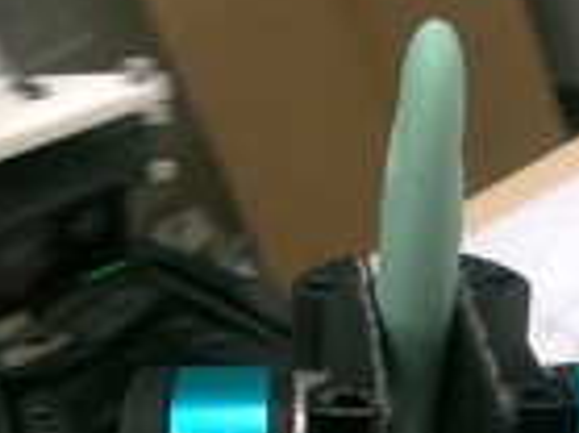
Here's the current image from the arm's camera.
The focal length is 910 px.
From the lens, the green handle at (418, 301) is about nine centimetres away.
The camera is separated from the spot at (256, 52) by one hundred eighty-eight centimetres.
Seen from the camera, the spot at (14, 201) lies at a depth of twenty-one centimetres.
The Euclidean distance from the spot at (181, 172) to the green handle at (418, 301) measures two hundred forty-six centimetres.
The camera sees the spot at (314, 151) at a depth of one hundred ninety-five centimetres.
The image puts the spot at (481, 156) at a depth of two hundred four centimetres.
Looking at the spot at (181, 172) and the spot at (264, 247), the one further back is the spot at (181, 172).
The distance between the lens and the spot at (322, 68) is one hundred ninety-two centimetres.
